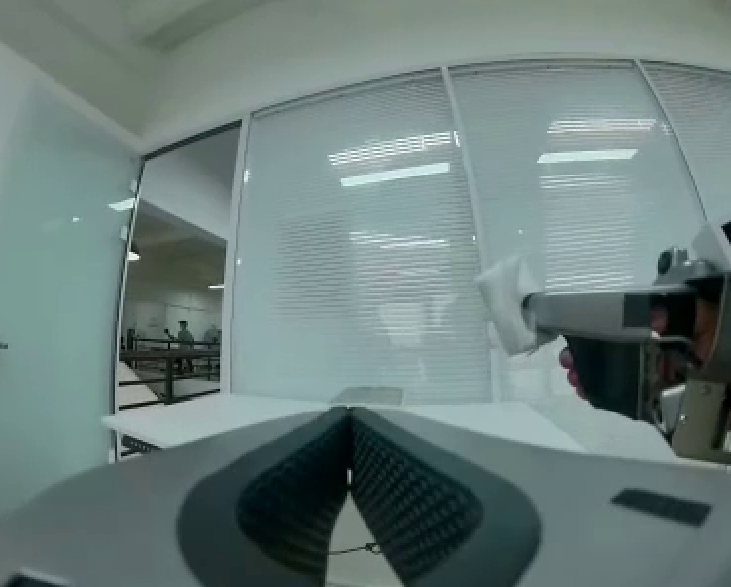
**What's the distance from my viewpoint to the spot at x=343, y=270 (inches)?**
Looks like 46.1 in.

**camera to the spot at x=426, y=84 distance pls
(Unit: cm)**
The spot at x=426, y=84 sits about 117.4 cm away.

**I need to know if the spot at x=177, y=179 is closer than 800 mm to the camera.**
no

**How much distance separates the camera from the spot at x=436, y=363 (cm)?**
Looks like 105.8 cm.

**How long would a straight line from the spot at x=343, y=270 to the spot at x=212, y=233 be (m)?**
Estimated: 1.903 m.

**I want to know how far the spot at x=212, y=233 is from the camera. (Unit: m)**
The camera is 2.482 m from the spot at x=212, y=233.

